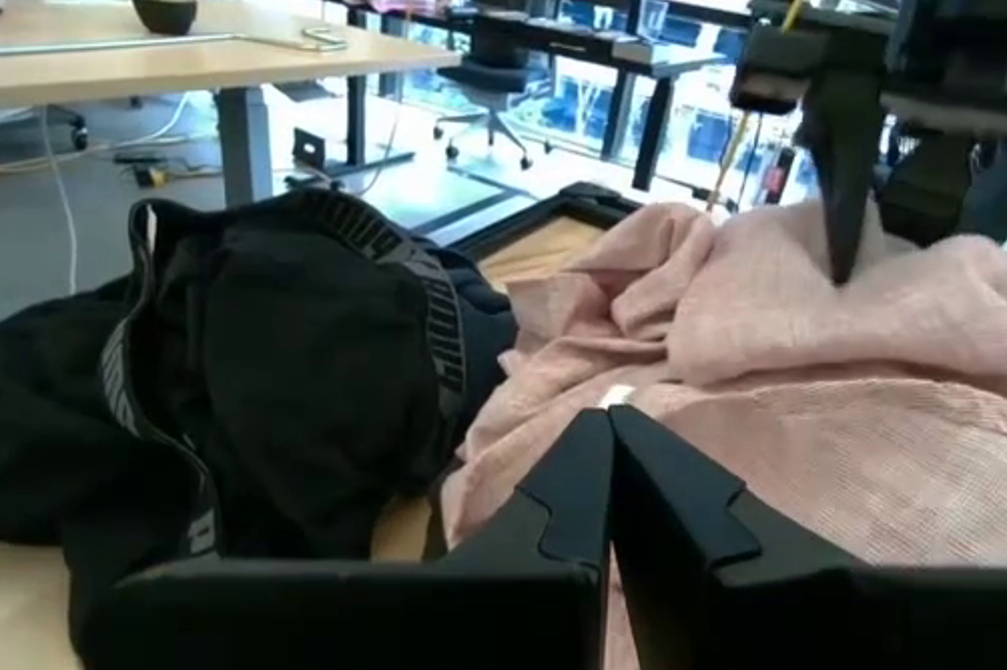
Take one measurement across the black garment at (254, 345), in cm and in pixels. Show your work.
True size ≈ 25.7 cm
Edges: (73, 577), (366, 205)
Size in pixels = √((366 - 73)² + (577 - 205)²) = 474 px
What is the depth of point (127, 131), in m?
3.032
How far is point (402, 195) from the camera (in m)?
2.942
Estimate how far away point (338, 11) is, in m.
2.313
